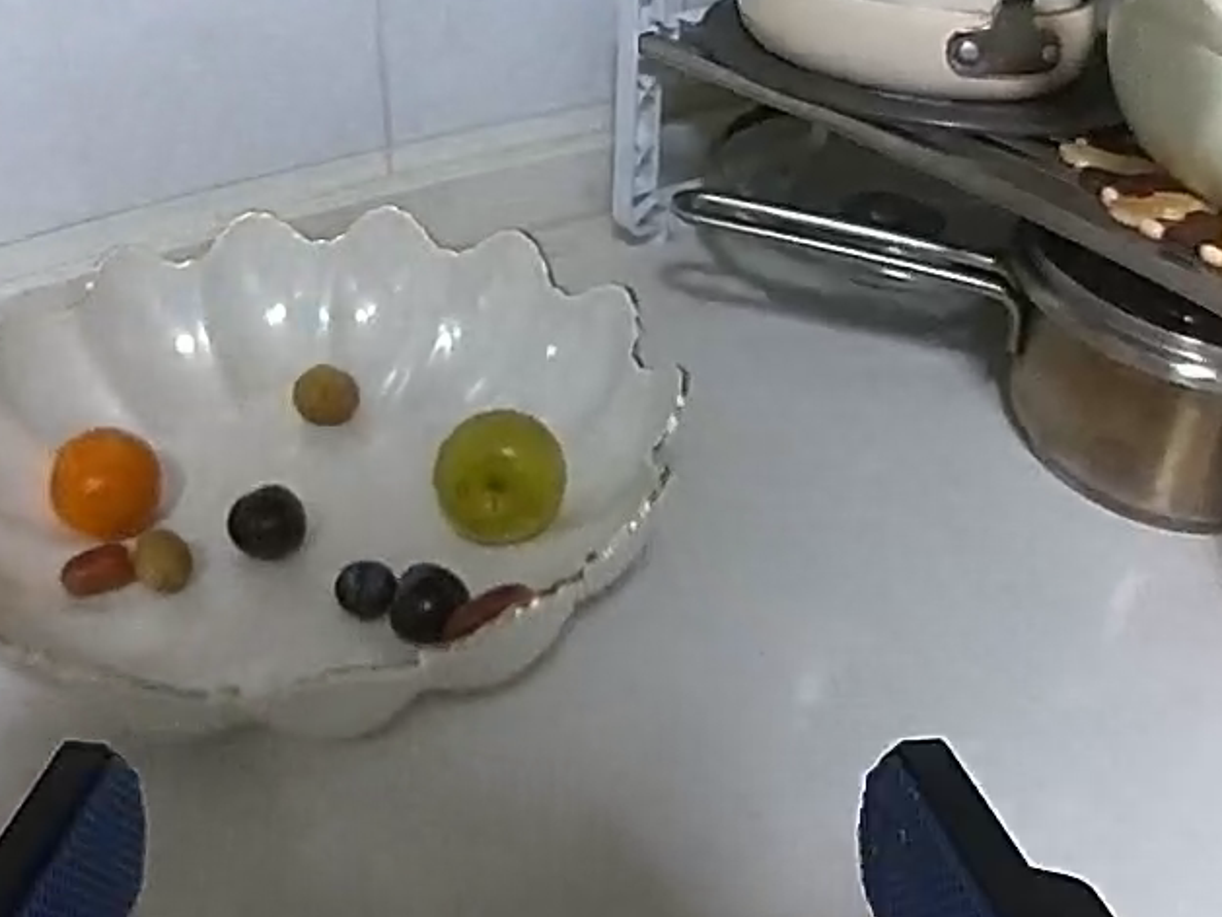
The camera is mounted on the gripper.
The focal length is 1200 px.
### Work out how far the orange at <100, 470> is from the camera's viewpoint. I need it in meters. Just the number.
0.432

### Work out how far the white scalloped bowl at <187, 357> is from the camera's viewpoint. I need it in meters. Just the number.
0.510

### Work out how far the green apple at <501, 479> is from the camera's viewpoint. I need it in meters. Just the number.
0.421

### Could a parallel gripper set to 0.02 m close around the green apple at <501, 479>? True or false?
false

